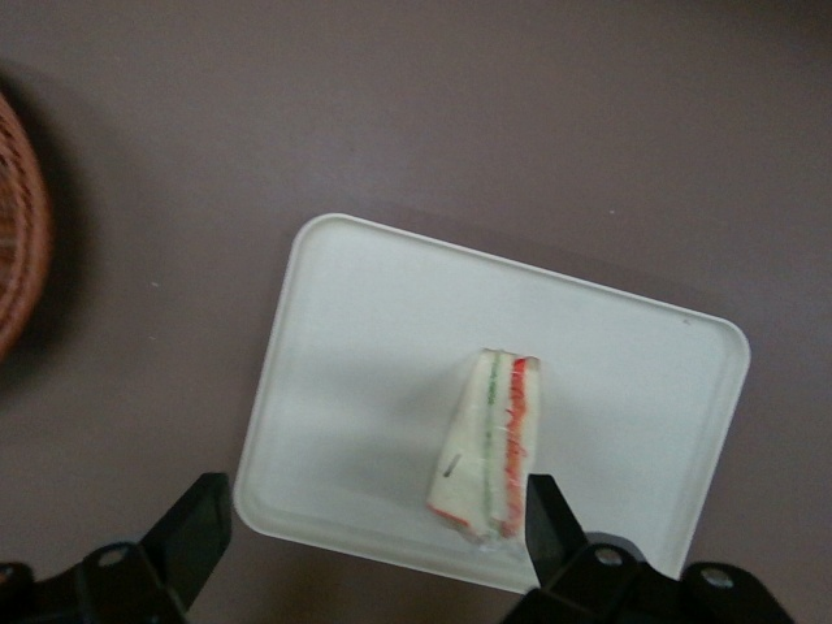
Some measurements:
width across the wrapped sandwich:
0.070 m.
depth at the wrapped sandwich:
0.411 m.
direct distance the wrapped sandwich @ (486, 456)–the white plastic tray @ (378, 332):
0.134 m.
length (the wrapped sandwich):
0.156 m.
